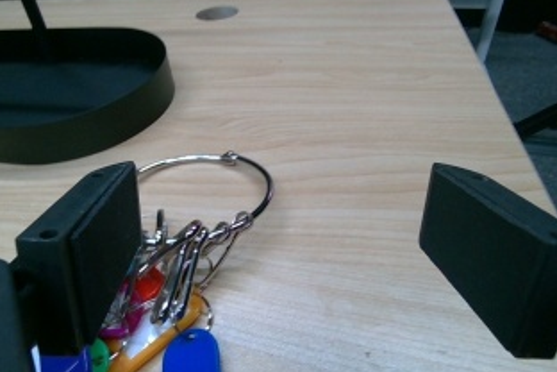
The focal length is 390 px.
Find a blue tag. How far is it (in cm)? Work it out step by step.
Position in the image: (190, 358)
Edges: (165, 357), (218, 357)
Apparent size = 218 − 165 = 53 px
Real size ≈ 2.0 cm
Depth = focal length × real size ÷ apparent size = 390 × 2.0 ÷ 53 = 14.7 cm
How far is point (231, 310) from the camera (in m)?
0.158
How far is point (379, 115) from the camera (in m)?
0.256
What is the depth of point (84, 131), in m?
0.241
